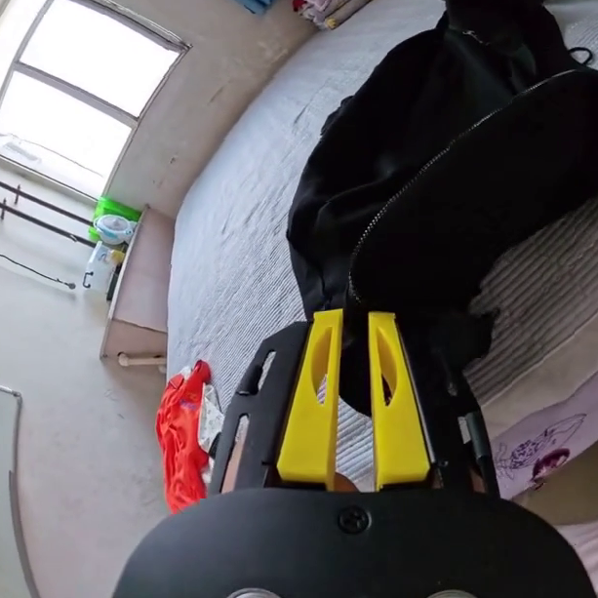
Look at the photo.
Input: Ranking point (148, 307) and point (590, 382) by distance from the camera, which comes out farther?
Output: Point (148, 307) is deeper.
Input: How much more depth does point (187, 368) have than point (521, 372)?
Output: Something like 0.656 metres.
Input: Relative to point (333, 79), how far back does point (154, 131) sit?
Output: By about 0.912 metres.
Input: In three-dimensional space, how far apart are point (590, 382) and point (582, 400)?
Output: Roughly 0.018 metres in a straight line.
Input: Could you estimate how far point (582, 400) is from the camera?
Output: About 0.147 metres from the camera.
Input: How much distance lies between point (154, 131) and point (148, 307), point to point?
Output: About 1.286 metres apart.
